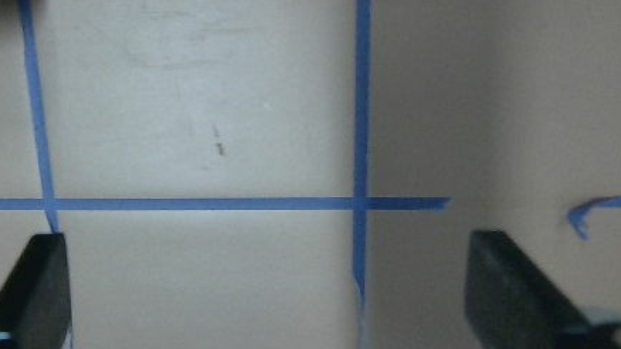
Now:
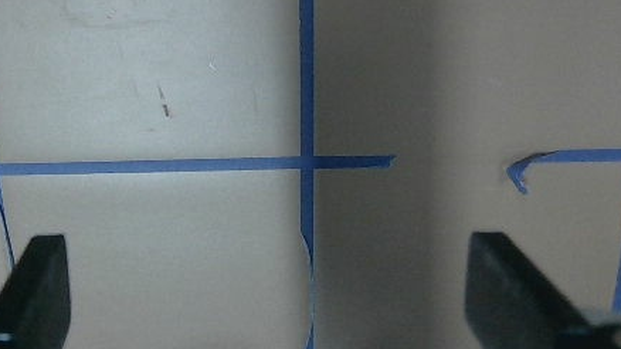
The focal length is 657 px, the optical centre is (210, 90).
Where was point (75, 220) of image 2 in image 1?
[128, 256]
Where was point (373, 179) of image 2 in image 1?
[428, 222]
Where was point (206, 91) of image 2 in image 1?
[260, 131]
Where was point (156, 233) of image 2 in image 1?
[209, 271]
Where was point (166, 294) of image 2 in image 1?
[217, 333]
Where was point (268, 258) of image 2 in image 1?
[321, 300]
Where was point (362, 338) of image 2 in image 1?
out of view
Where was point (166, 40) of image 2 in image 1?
[222, 81]
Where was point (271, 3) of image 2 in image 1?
[326, 46]
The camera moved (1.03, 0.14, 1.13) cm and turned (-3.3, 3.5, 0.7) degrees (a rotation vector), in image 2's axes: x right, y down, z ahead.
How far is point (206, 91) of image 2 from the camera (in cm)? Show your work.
Match in image 1: (260, 131)
Lens distortion: small
Without the rotation = (260, 131) rotated by (3.3, -3.5, -0.7) degrees = (220, 93)
Shift in x = 220 − 206 = 14 px
Pixels from centre = 220 − 210 = 10 px
Depth = (focal length × move right − pixels from centre × move ahead) ÷ shift = (657 × 1.03 − 10 × 1.13) ÷ 14 = (676.71 − 11.3) ÷ 14 = 665.41 ÷ 14 = 47.5 cm
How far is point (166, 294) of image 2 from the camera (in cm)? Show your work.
Match in image 1: (217, 333)
Lens distortion: small
Without the rotation = (217, 333) rotated by (3.3, -3.5, -0.7) degrees = (180, 291)
Shift in x = 180 − 166 = 14 px
Pixels from centre = 180 − 210 = -30 px
Depth = (focal length × move right − pixels from centre × move ahead) ÷ shift = (657 × 1.03 − (-30) × 1.13) ÷ 14 = (676.71 − (-33.9)) ÷ 14 = 710.61 ÷ 14 = 50.8 cm
